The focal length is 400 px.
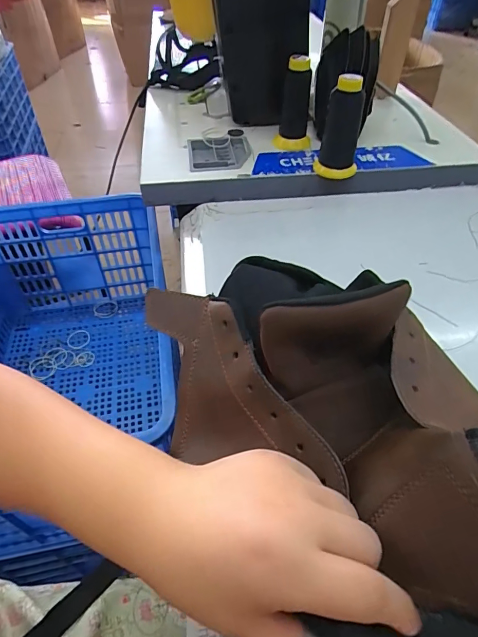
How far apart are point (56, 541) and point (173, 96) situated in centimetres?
84.2

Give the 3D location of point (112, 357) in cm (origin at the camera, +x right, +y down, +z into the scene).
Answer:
(-28.9, 9.0, 90.7)

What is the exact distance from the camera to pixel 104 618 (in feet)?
1.267

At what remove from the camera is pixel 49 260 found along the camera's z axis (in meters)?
0.893

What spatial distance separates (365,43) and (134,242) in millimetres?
574

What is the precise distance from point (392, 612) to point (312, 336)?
13.2 cm

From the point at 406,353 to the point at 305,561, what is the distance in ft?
0.461

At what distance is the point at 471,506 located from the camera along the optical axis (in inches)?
6.79

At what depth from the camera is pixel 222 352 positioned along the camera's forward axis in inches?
10.87

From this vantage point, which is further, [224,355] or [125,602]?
[125,602]

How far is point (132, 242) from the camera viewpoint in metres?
0.900

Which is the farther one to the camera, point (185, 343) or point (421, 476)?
point (185, 343)

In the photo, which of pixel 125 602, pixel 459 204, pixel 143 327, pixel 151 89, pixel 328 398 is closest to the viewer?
pixel 328 398

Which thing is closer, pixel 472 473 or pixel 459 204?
pixel 472 473

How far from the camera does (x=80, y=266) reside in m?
0.922

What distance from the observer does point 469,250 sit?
0.485 meters

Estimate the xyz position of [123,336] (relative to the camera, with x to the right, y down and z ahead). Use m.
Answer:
(-0.273, 0.043, 0.940)

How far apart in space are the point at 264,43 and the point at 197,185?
30.3 centimetres

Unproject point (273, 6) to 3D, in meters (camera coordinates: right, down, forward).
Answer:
(0.053, -0.473, 0.603)

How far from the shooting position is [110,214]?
0.847m

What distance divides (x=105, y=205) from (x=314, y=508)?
30.94 inches

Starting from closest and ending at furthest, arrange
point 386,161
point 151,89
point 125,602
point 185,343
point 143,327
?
point 185,343, point 125,602, point 386,161, point 151,89, point 143,327

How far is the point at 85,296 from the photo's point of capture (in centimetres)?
106.8
